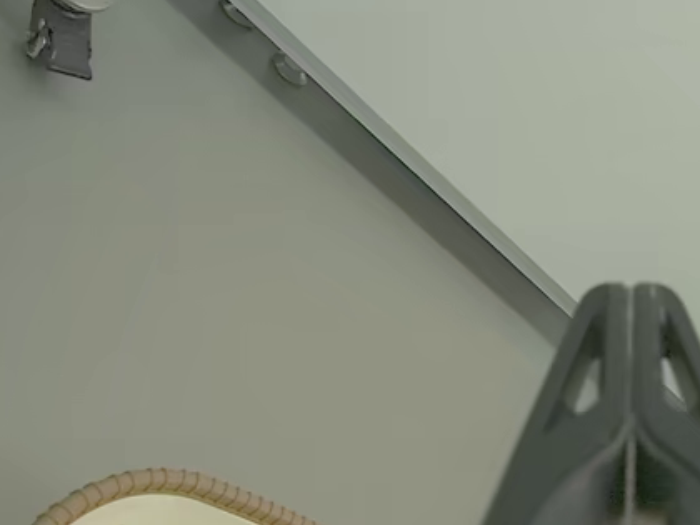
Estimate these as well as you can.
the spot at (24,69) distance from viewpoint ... 26.7 inches
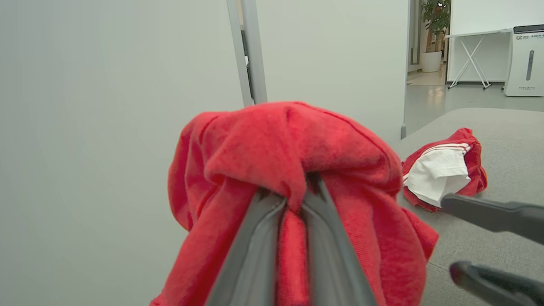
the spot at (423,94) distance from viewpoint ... 130.9 inches
